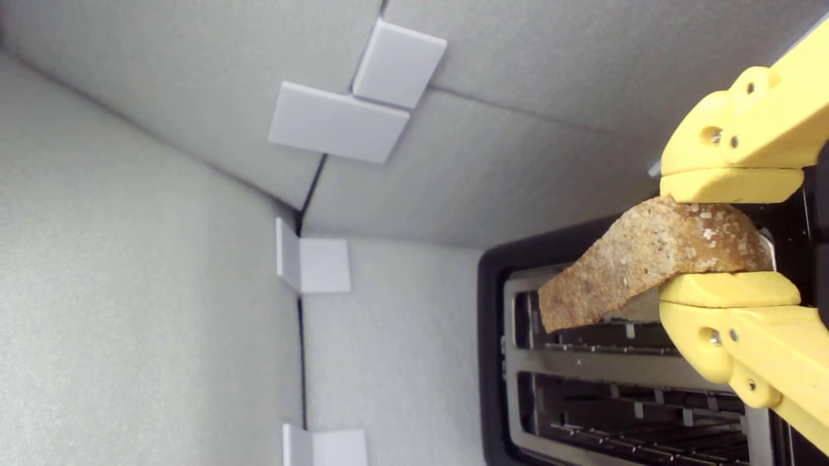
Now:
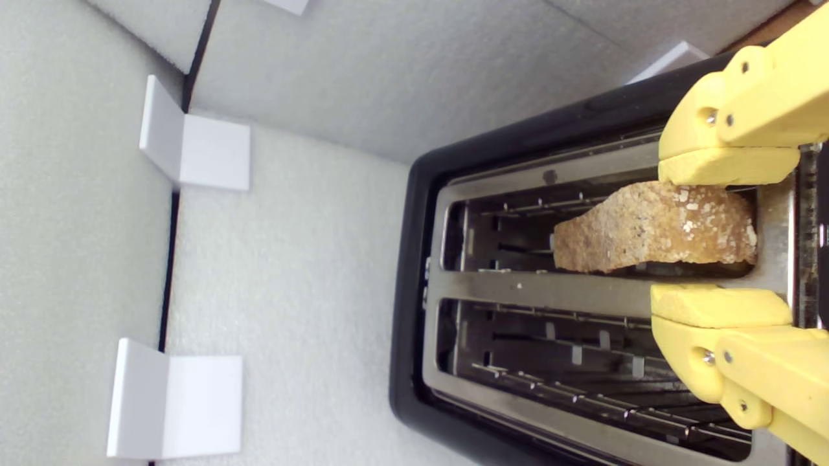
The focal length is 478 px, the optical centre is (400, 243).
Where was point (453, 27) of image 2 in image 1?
[498, 151]
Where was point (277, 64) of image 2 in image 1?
[365, 194]
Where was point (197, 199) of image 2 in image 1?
[315, 303]
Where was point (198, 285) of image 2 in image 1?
[326, 373]
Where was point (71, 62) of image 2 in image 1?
[231, 224]
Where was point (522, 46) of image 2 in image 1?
[557, 155]
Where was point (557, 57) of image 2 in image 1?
[589, 157]
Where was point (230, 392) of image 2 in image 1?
[358, 457]
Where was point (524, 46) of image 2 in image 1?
[559, 154]
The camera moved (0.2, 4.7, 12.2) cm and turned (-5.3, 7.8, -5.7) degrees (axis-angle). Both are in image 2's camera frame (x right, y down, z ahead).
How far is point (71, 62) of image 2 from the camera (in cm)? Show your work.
Match in image 1: (231, 224)
Lens distortion: small
Corrected for the turn = (231, 224) rotated by (5.3, -7.8, 5.7) degrees = (157, 156)
Shift in y = 156 - 62 = 94 px
Pixels from centre = 156 - 243 = -87 px
Depth = (focal length * move down - pixels from centre * move ahead) / shift = (478 * 4.7 - (-87) * 12.2) / 94 = (2246.6 - (-1061.4)) / 94 = 3308 / 94 = 35.2 cm
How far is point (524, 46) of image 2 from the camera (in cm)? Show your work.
Match in image 1: (559, 154)
Lens distortion: small
Corrected for the turn = (559, 154) rotated by (5.3, -7.8, 5.7) degrees = (502, 124)
Shift in y = 124 - 46 = 78 px
Pixels from centre = 124 - 243 = -119 px
Depth = (focal length * move down - pixels from centre * move ahead) / shift = (478 * 4.7 - (-119) * 12.2) / 78 = (2246.6 - (-1451.8)) / 78 = 3698.4 / 78 = 47.4 cm
